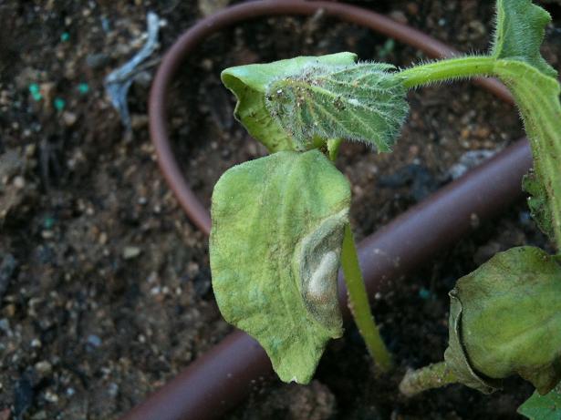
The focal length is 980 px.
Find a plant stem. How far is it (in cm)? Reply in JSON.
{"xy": [361, 303], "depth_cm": 24.4}
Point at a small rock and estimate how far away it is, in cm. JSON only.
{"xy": [469, 162], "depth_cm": 33.3}
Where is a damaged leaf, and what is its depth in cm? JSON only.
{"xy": [281, 255], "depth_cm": 19.8}
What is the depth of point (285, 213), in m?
0.20
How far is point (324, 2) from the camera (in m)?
0.36
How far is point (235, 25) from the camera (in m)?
0.36
